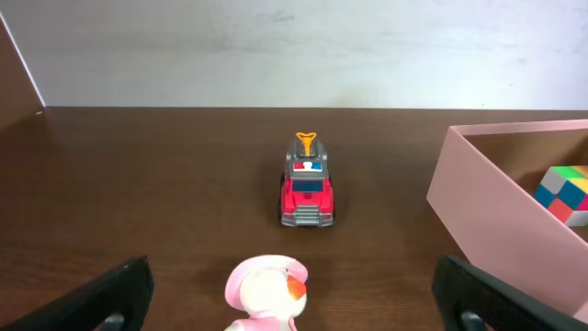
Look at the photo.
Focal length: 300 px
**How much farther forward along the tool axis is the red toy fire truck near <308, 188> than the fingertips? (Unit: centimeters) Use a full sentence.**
The approach depth from the fingertips to the red toy fire truck near <308, 188> is about 20.7 cm.

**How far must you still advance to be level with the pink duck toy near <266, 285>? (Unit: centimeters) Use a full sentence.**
Measured along the approach axis, the fingertips are short of the pink duck toy near <266, 285> by 9.5 cm.

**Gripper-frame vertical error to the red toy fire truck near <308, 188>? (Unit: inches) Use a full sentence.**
The up/down move of the end effector in its own frame that lines it up with the red toy fire truck near <308, 188> is 3.5 in down.

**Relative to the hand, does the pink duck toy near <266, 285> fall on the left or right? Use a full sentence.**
From the hand's current position, the pink duck toy near <266, 285> is to the left.

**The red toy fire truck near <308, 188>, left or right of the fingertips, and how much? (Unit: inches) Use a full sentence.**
The sideways correction needed to align the end effector with the red toy fire truck near <308, 188> is 0.6 in to the right.

